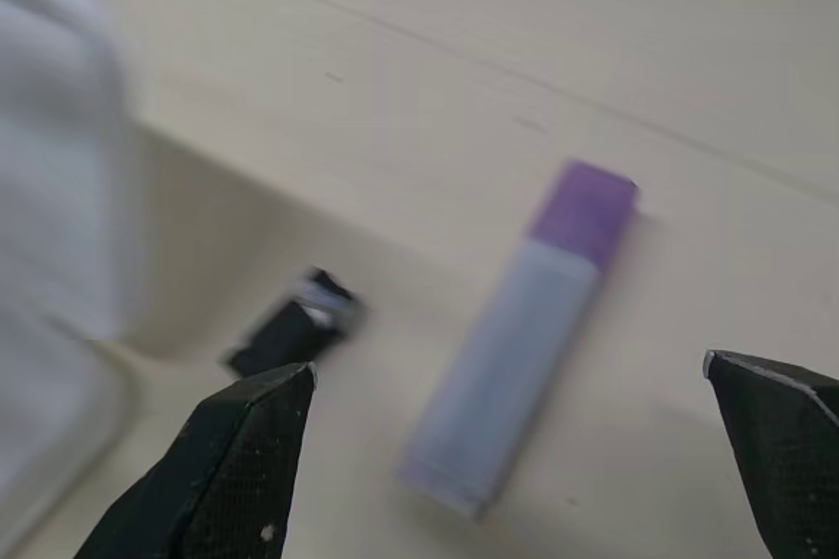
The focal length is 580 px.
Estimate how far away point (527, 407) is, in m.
0.153
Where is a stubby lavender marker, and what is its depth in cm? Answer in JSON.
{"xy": [462, 447], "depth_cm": 14.6}
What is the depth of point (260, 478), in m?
0.076
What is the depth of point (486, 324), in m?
0.166
